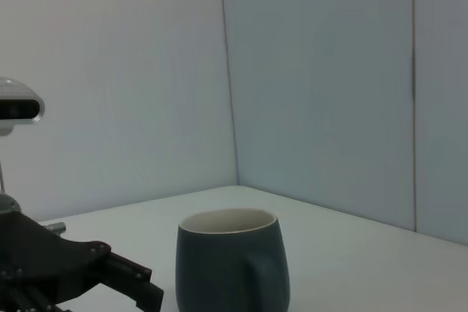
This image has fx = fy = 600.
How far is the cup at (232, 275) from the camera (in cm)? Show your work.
True size: about 8.7 cm
Opposite edges: (175, 275), (288, 275)
Size in pixels = 288 - 175 = 113 px
Depth = focal length * true size / size in pixels = 600 * 8.7 / 113 = 46.2 cm
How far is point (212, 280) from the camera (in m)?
0.447
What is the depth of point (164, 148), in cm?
97.1
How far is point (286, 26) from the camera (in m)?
0.850
